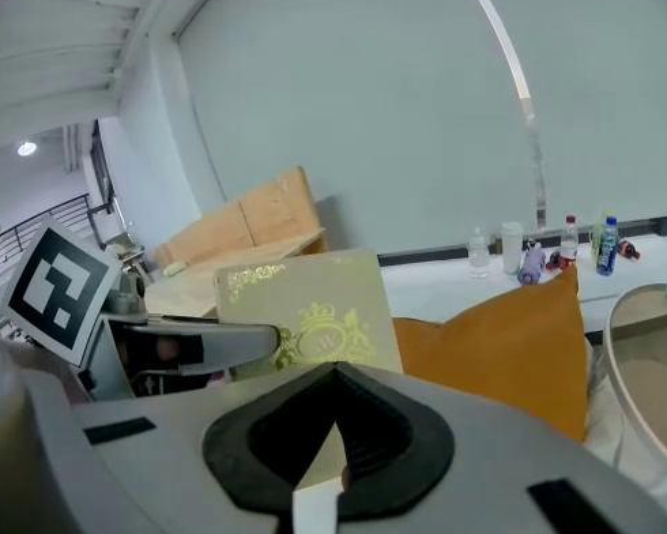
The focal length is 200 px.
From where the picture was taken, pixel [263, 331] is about 15.0 cm away.
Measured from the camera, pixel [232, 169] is 119.2 cm away.
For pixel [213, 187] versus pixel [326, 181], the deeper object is pixel [213, 187].
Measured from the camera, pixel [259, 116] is 94.3 cm away.
